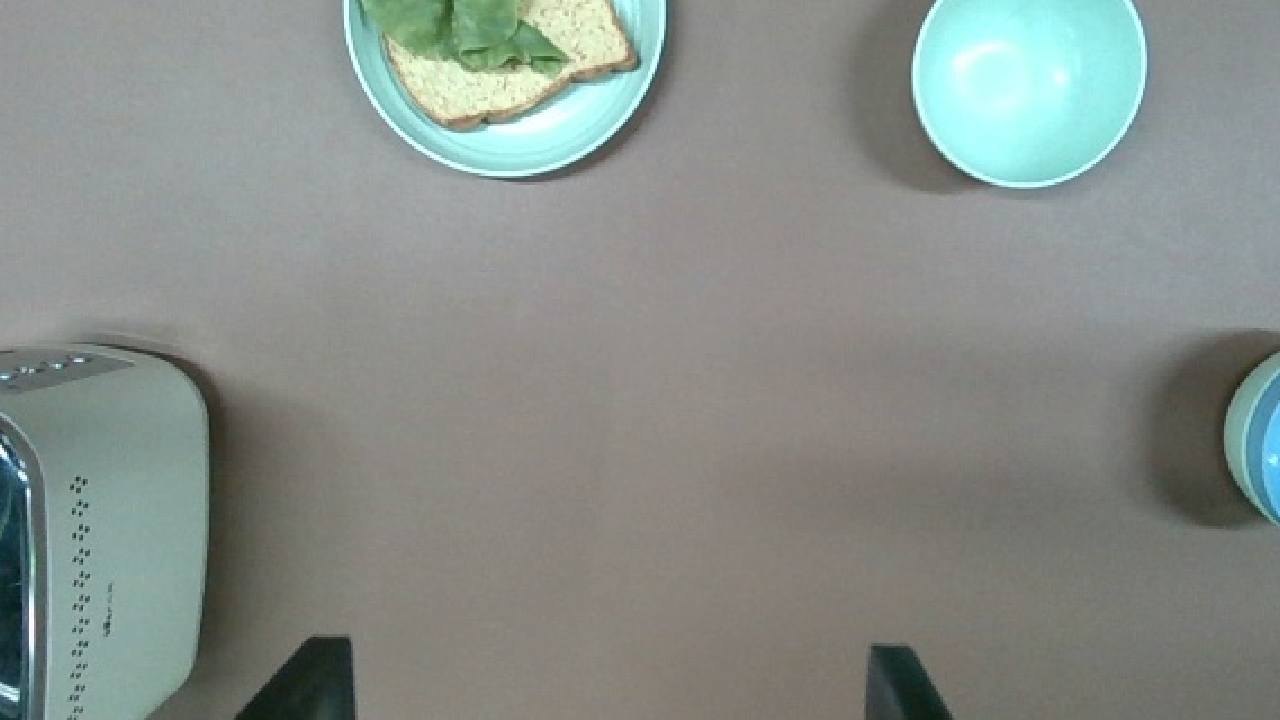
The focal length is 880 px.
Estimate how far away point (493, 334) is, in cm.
58.5
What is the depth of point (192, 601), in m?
0.58
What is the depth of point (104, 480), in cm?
47.6
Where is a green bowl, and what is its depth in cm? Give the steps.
Position in the image: (1031, 59)
Endpoints: (914, 68), (1146, 68)
Size in the image = 1146 - 914 = 232 px
True size ≈ 13.1 cm
Depth = focal length × true size / size in the image = 880 × 13.1 / 232 = 49.7 cm
